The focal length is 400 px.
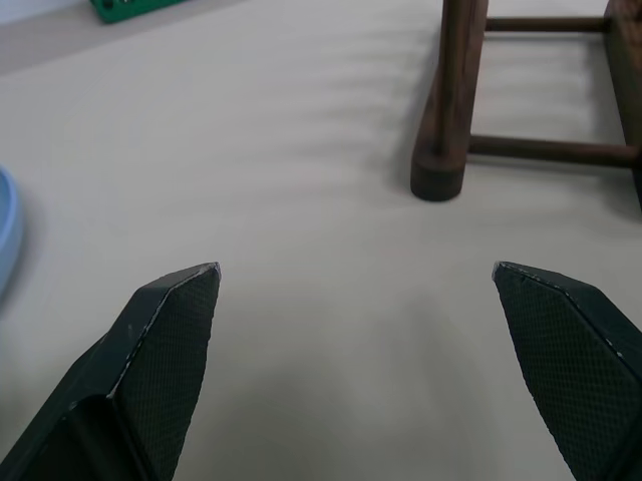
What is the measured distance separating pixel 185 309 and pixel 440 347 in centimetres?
7.5

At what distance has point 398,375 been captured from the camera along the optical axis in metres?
0.12

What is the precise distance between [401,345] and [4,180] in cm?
20.0

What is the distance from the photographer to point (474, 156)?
18.2 cm

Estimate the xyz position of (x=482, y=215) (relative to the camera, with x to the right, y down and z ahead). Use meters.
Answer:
(0.064, -0.011, 0.157)

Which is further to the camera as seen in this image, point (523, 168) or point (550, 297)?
point (523, 168)

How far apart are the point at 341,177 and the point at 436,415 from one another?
0.364 ft

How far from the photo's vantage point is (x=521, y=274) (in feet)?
0.29

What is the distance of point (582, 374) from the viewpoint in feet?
0.22

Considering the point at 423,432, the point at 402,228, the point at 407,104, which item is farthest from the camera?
the point at 407,104

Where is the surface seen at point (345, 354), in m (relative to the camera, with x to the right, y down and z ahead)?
(0.007, 0.034, 0.120)

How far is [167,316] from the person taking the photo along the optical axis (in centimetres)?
7.1

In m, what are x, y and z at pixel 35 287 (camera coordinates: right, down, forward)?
(-0.116, 0.018, 0.159)

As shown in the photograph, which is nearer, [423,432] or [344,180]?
[423,432]

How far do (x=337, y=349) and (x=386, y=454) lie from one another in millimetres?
32

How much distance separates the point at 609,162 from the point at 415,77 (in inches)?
4.61

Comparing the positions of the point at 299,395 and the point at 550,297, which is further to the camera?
the point at 299,395

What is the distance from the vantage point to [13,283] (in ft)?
0.53

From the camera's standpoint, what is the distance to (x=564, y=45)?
0.811ft

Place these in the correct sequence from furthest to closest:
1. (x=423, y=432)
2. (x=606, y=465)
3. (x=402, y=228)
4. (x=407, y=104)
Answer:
(x=407, y=104) > (x=402, y=228) > (x=423, y=432) > (x=606, y=465)

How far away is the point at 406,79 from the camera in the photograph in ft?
0.78

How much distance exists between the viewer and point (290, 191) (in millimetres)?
180

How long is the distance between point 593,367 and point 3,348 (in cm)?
17.7
